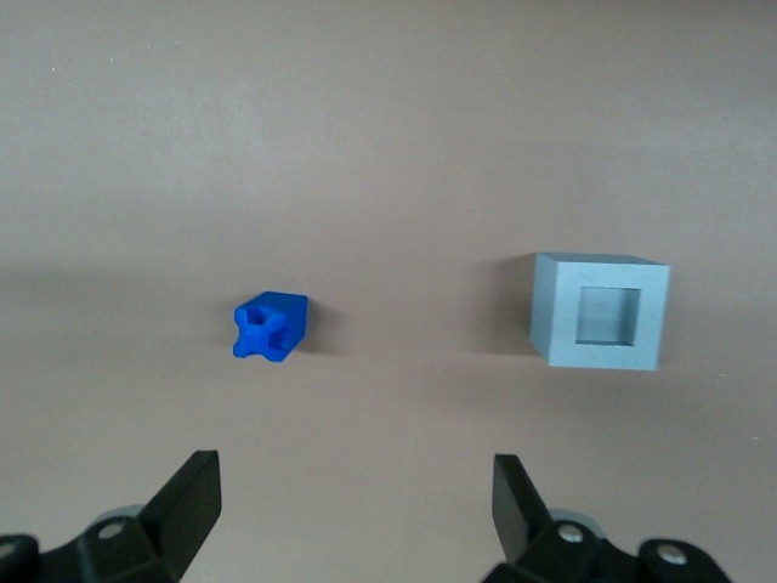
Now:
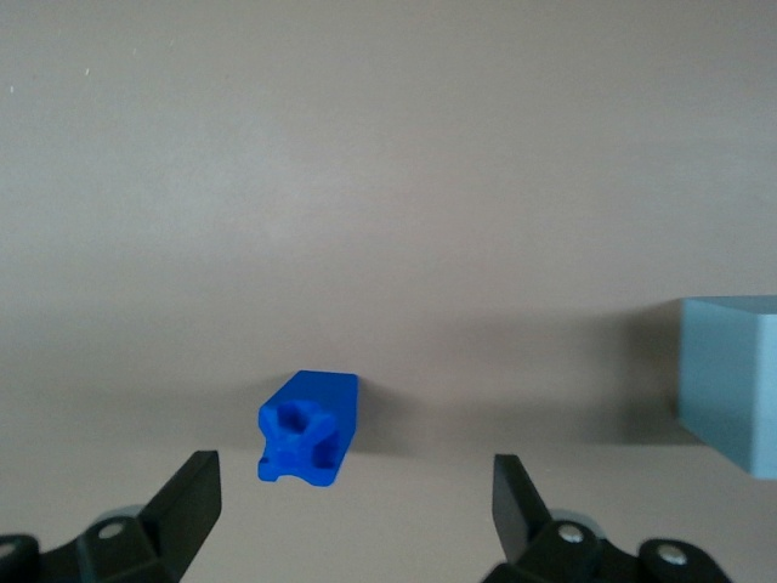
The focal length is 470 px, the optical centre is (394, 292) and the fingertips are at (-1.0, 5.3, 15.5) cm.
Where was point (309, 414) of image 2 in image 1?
[268, 313]
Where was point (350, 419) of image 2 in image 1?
[300, 326]
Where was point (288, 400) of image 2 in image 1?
[255, 306]
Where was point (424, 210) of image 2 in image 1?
[361, 179]
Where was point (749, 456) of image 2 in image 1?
[548, 351]
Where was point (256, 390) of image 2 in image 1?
[232, 304]
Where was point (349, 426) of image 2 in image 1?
[297, 328]
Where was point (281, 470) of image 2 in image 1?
[248, 349]
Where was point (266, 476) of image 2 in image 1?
[238, 354]
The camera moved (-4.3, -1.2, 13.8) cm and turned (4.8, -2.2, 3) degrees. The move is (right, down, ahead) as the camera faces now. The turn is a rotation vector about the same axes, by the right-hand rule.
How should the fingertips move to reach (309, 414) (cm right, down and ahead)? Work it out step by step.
Match in image 1: (268, 313)
Lens distortion: small
Without the rotation = (268, 313) rotated by (-4.8, 2.2, -3) degrees = (289, 358)
Disparity in y = 358 - 414 = -56 px
Pixels from centre = 358 - 292 = 66 px
Depth = (focal length × move down - pixels from centre × move ahead) / disparity = (470 × (-1.2) - 66 × 13.8) / (-56) = (-564 - 910.8) / (-56) = -1474.8 / (-56) = 26.3 cm
Right of the camera = (x - centre x) × depth / focal length = (309 - 394) × 26.3 / 470 = -4.8 cm
Down from the camera = (y - centre y) × depth / focal length = (414 - 292) × 26.3 / 470 = 6.8 cm
From the fingertips = (right, down, depth) - fingertips = (-4.8, 6.8, 26.3) - (-1.0, 5.3, 15.5) = (-3.8, 1.5, 10.8) cm
Would the fingertips close on that exact spot? no
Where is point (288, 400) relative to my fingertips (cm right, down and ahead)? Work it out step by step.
Match in image 1: (255, 306)
Lens distortion: small
Without the rotation = (255, 306) rotated by (-4.8, 2.2, -3) degrees = (276, 352)
Disparity in y = 352 - 400 = -48 px
Pixels from centre = 352 - 292 = 60 px
Depth = (focal length × move down - pixels from centre × move ahead) / disparity = (470 × (-1.2) - 60 × 13.8) / (-48) = (-564 - 828) / (-48) = -1392 / (-48) = 29.0 cm
Right of the camera = (x - centre x) × depth / focal length = (288 - 394) × 29.0 / 470 = -6.5 cm
Down from the camera = (y - centre y) × depth / focal length = (400 - 292) × 29.0 / 470 = 6.7 cm
From the fingertips = (right, down, depth) - fingertips = (-6.5, 6.7, 29.0) - (-1.0, 5.3, 15.5) = (-5.5, 1.4, 13.5) cm
Would the fingertips close on that exact spot? no
